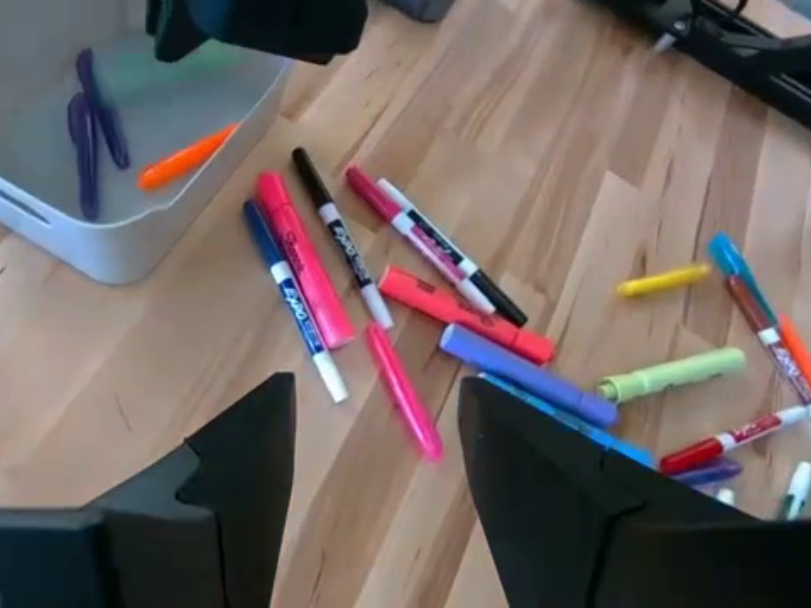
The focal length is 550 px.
- Is the green marker at <718, 362> outside the sphere of radius 200 mm centered on the gripper fingertips?
[1] Yes
[2] No
- 1
- Is a 600 mm forward movement of the gripper going to undershoot the orange marker at <171, 166> with the fingertips?
[1] No
[2] Yes
- 1
- What horizontal direction, left or right, takes the green marker at <718, 362> to the purple marker at <482, 353> in this picture?
[1] left
[2] right
- 1
